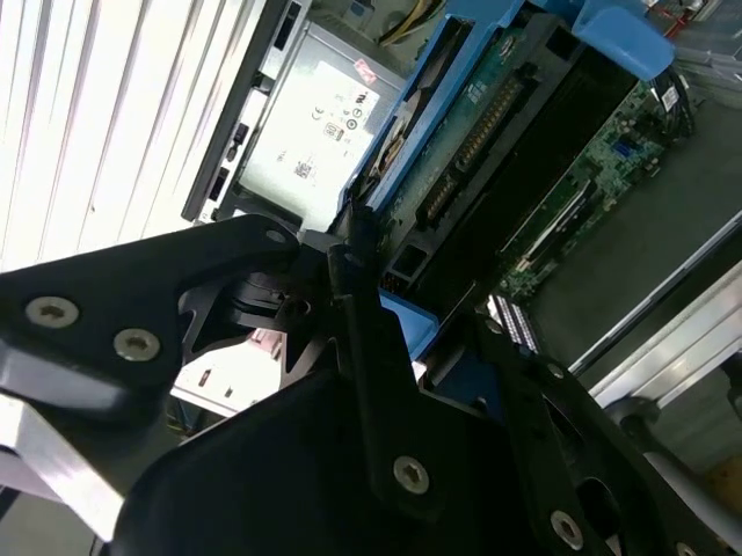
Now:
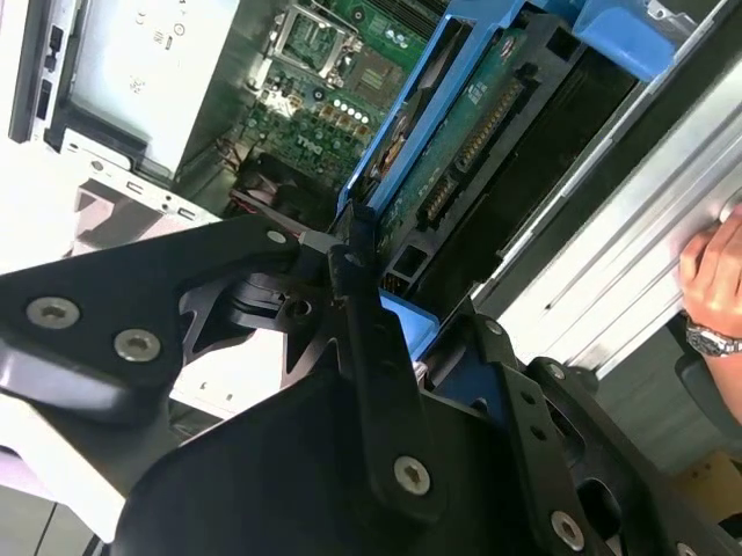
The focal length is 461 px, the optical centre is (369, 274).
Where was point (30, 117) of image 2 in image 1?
[204, 199]
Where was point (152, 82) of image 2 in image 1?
[318, 168]
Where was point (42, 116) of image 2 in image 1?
[214, 198]
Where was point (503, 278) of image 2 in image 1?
[620, 339]
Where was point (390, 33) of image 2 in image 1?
hidden
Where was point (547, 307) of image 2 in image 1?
hidden
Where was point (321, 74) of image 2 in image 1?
hidden
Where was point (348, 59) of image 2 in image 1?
hidden
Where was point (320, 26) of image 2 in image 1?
hidden
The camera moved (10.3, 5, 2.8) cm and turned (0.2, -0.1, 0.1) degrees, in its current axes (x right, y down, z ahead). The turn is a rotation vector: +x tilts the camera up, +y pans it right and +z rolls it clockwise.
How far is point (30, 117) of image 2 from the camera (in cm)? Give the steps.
In image 1: (204, 199)
Lens distortion: small
With the camera's turn undone = (204, 199) rotated by (-0.2, 0.1, -0.1) degrees = (205, 201)
Parallax in x = 205 − 30 = 175 px
Pixels from centre = 205 − 369 = -164 px
Depth = (focal length × move right − pixels from centre × move ahead) / parallax = (461 × 10.3 − (-164) × 2.8) / 175 = (4748.3 − (-459.2)) / 175 = 5207.5 / 175 = 29.8 cm
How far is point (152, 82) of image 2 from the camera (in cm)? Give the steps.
In image 1: (318, 168)
Lens distortion: small
With the camera's turn undone = (318, 168) rotated by (-0.2, 0.1, -0.1) degrees = (319, 170)
Parallax in x = 319 − 152 = 167 px
Pixels from centre = 319 − 369 = -50 px
Depth = (focal length × move right − pixels from centre × move ahead) / parallax = (461 × 10.3 − (-50) × 2.8) / 167 = (4748.3 − (-140)) / 167 = 4888.3 / 167 = 29.3 cm
